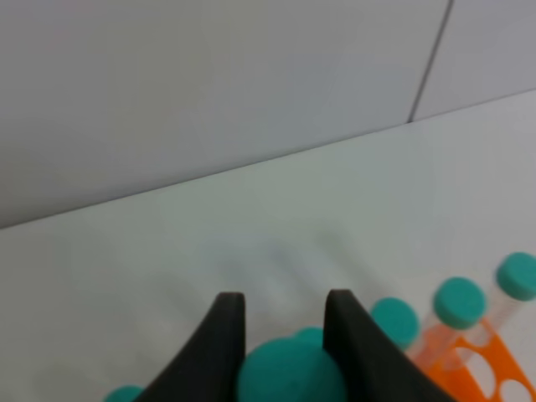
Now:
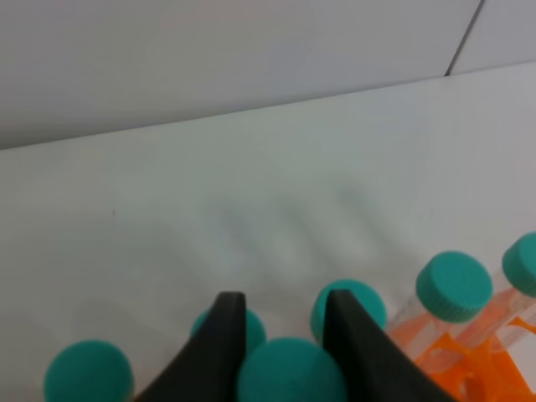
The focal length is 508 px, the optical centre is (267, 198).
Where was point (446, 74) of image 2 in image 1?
[408, 121]
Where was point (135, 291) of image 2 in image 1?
[147, 339]
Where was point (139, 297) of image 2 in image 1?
[151, 344]
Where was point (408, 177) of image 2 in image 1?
[376, 220]
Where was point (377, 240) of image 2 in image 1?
[351, 279]
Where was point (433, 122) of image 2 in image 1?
[398, 168]
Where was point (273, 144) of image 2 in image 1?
[258, 199]
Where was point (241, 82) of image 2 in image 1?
[228, 148]
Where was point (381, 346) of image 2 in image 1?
on the gripper
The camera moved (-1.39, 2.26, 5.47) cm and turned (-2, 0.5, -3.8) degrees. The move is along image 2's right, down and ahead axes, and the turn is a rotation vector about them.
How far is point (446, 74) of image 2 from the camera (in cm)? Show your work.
Same point in image 1: (408, 121)
Lens distortion: small
Corrected for the turn = (408, 121) rotated by (2, -0.5, 3.8) degrees = (409, 112)
Disparity in y = 112 - 74 = 38 px
Pixels from centre = 112 - 198 = -86 px
Depth = (focal length * move down - pixels from centre * move ahead) / disparity = (508 * 2.26 - (-86) * 5.47) / 38 = (1148.08 - (-470.42)) / 38 = 1618.5 / 38 = 42.6 cm
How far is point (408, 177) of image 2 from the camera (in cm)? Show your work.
Same point in image 1: (376, 220)
Lens distortion: small
Corrected for the turn = (376, 220) rotated by (2, -0.5, 3.8) degrees = (370, 209)
Disparity in x = 370 - 408 = -38 px
Pixels from centre = 370 - 267 = 103 px
Depth = (focal length * move right - pixels from centre * move ahead) / disparity = (508 * (-1.39) - 103 * 5.47) / (-38) = (-706.12 - 563.41) / (-38) = -1269.53 / (-38) = 33.4 cm
